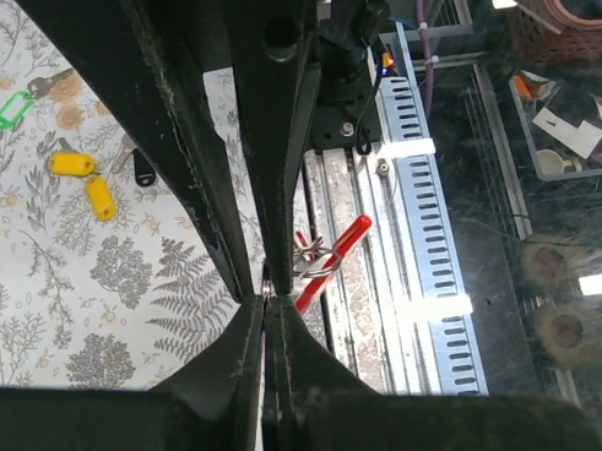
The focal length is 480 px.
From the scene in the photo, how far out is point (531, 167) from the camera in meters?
0.490

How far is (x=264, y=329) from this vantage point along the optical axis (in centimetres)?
11.1

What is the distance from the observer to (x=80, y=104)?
1.647ft

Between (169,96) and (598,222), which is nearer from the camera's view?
(169,96)

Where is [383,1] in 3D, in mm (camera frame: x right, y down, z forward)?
(66, -180, 395)

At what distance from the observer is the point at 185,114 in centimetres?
11.0

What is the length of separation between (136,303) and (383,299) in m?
0.231

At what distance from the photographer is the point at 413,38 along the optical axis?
53.7 cm

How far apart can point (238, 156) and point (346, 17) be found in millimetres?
170

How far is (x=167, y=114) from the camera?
0.355 ft

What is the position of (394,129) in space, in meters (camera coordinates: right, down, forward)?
(0.095, -0.099, 0.501)

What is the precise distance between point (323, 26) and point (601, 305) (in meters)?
0.355

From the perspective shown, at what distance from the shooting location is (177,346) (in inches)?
16.83

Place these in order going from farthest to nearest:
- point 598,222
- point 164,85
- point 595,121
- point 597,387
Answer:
point 595,121 → point 598,222 → point 597,387 → point 164,85

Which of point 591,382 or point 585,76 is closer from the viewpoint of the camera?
point 591,382

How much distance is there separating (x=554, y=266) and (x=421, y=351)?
0.152 meters

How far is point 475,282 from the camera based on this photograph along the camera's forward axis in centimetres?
45.2

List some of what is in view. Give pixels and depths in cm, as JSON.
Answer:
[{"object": "green tag", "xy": [11, 108], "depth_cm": 49.9}]
